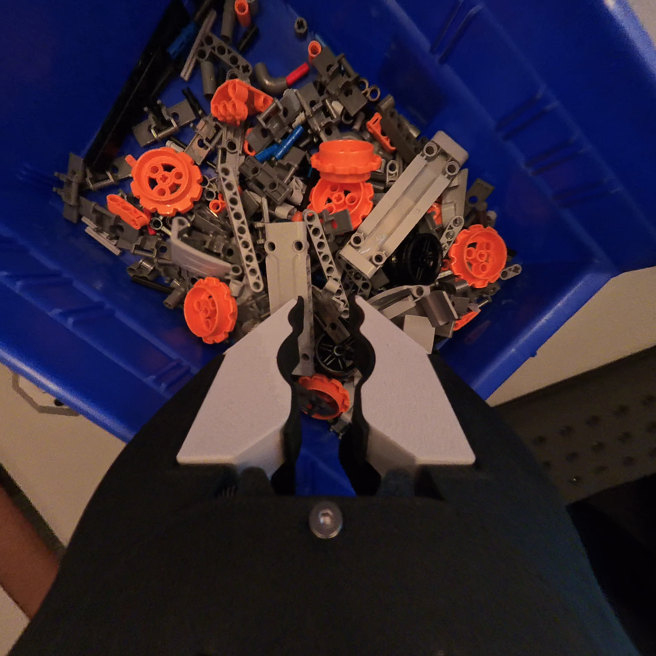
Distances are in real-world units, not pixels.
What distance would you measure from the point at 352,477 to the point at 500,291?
0.17m

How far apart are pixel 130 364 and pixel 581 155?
21.8cm

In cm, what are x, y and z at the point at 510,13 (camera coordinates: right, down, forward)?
(6.5, -11.1, 9.8)

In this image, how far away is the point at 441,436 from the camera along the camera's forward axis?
67 millimetres

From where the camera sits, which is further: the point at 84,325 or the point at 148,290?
the point at 148,290

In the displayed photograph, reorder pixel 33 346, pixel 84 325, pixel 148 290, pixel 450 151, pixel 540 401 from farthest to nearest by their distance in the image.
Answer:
pixel 540 401
pixel 148 290
pixel 450 151
pixel 84 325
pixel 33 346

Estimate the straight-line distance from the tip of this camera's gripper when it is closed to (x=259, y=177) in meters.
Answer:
0.08

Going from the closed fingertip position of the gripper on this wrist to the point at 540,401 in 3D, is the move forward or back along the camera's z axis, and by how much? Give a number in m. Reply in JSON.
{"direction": "forward", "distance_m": 0.061}

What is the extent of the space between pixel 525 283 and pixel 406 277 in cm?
9.0

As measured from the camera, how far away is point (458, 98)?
0.441 ft

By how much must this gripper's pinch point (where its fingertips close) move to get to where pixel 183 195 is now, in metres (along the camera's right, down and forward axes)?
(-0.084, -0.062, 0.009)

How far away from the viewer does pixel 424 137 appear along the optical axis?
0.17 meters

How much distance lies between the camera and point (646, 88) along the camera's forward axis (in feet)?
0.30

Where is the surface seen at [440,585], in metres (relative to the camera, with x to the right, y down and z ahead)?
(0.017, 0.039, 0.042)

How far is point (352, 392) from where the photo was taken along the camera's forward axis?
19.4 cm

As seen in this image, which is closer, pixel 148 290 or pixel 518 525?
pixel 518 525

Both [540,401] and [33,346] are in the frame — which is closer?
[33,346]

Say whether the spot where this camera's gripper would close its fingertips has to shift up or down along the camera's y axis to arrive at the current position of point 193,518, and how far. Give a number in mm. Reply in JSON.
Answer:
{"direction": "down", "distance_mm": 50}

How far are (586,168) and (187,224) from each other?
0.20 metres

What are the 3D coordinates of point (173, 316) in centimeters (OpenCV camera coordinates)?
(-9.7, -0.7, 17.3)

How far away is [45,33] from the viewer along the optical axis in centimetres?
12.1

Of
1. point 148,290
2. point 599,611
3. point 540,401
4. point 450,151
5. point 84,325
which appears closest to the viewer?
point 599,611

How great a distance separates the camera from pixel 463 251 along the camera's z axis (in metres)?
0.17

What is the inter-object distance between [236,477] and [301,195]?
0.15 metres

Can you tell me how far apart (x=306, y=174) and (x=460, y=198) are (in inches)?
3.78

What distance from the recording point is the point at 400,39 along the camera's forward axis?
130 mm

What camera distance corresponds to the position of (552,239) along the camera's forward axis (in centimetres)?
16.4
